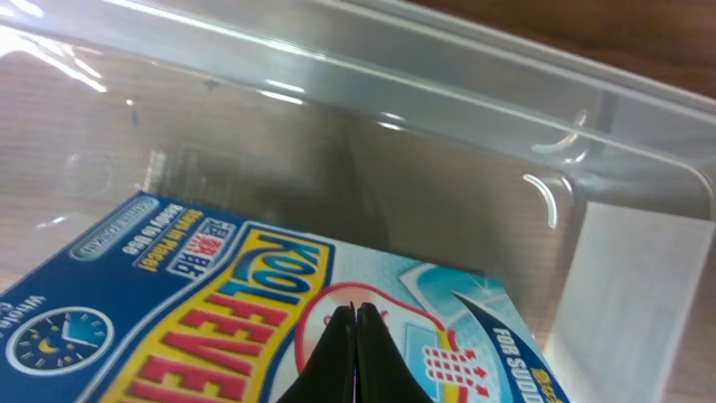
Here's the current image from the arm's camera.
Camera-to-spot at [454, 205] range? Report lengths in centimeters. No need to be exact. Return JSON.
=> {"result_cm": 18}
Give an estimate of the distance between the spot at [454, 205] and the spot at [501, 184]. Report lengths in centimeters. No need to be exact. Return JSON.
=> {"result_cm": 3}
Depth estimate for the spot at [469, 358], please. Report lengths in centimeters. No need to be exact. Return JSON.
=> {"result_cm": 12}
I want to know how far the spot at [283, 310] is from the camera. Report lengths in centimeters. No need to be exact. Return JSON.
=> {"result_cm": 12}
